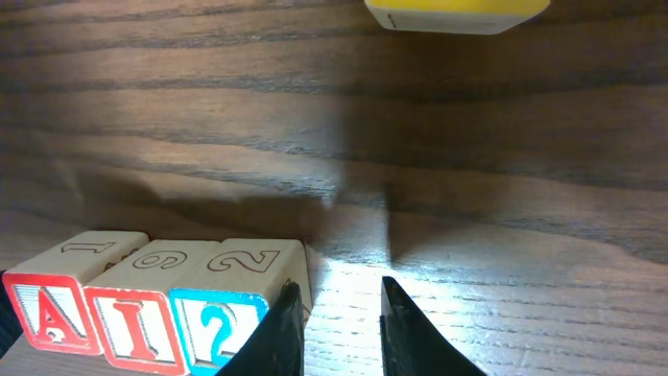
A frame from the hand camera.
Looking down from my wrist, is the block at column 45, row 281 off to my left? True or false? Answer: True
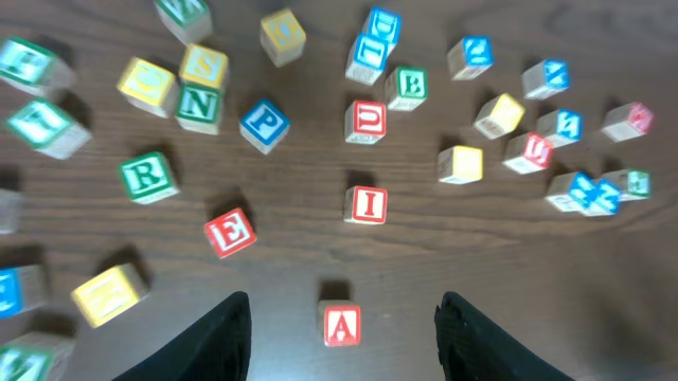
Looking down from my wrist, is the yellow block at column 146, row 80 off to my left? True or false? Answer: True
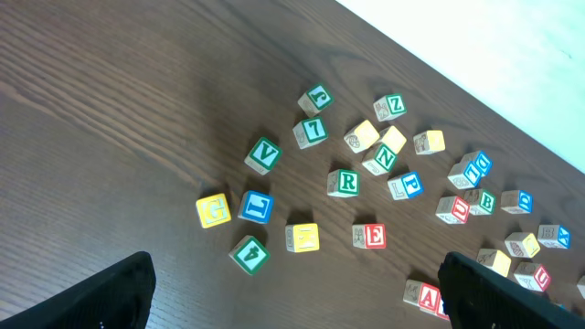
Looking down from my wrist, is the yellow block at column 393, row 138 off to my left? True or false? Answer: False
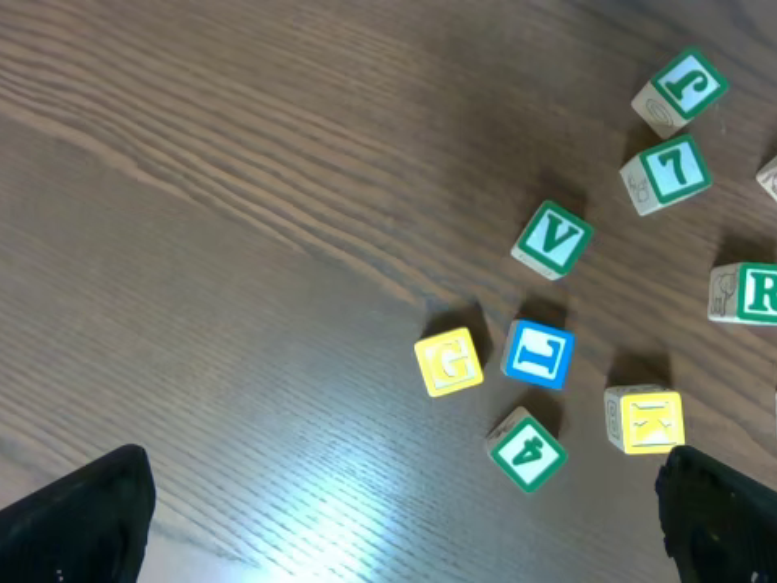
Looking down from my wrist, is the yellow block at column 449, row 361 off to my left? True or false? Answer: False
